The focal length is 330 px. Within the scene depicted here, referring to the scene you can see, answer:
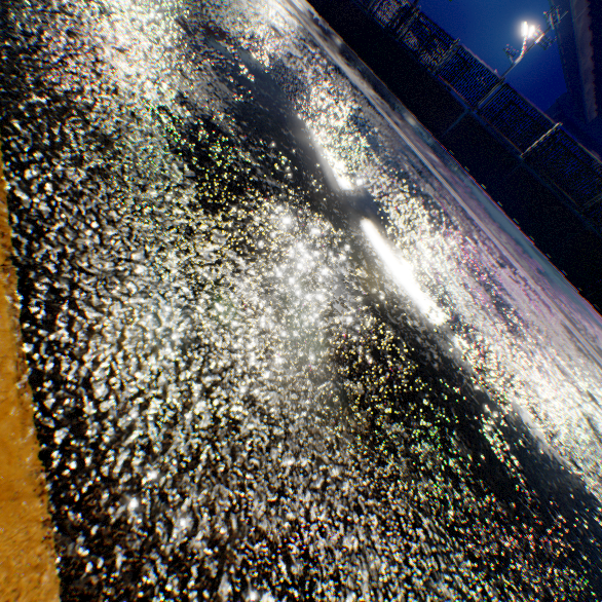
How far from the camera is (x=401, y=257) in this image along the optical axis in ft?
6.48

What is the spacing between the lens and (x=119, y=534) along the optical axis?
49 centimetres

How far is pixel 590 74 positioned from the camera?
123ft

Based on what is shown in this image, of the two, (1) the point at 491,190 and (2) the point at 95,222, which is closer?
(2) the point at 95,222

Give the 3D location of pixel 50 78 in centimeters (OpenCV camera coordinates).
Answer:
(-76, -68, 99)

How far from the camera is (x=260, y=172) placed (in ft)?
4.89

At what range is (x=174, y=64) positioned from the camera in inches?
63.7

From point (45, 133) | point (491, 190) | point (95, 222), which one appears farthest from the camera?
point (491, 190)

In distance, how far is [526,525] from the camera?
1.13m

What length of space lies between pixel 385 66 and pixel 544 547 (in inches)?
661

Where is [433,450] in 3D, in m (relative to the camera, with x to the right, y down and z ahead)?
(0.42, 0.47, 1.06)

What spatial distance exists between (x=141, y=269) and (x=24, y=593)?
0.57 meters

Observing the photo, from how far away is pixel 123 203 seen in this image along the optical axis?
87 cm

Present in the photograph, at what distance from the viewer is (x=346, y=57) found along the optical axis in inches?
387

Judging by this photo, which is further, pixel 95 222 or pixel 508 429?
pixel 508 429

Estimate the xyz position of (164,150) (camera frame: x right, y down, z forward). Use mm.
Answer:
(-473, -526, 1133)

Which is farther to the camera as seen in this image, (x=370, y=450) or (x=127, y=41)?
(x=127, y=41)

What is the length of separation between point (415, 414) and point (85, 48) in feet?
5.85

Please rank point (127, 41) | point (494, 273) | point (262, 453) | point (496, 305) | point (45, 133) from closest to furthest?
point (262, 453), point (45, 133), point (127, 41), point (496, 305), point (494, 273)

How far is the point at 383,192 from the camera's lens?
2653mm

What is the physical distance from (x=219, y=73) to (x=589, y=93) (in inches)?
2336

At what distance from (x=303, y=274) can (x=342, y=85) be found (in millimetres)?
5185

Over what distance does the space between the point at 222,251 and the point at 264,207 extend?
40 centimetres
